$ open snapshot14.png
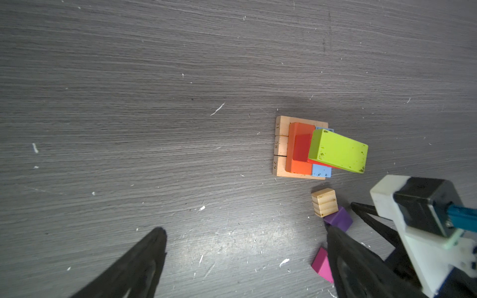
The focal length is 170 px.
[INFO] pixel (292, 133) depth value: 21.1 cm.
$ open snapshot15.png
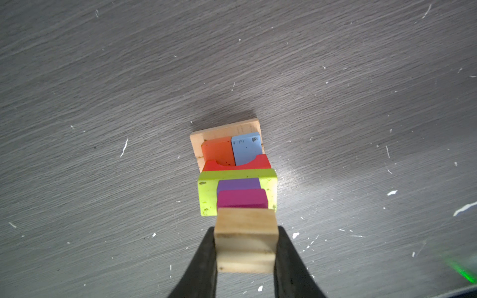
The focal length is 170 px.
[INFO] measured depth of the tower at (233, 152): 16.6 cm.
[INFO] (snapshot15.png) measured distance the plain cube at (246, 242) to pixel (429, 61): 25.1 cm.
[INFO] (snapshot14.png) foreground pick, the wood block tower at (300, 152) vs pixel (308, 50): The wood block tower at (300, 152).
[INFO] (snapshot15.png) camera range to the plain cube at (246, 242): 8.0 cm.
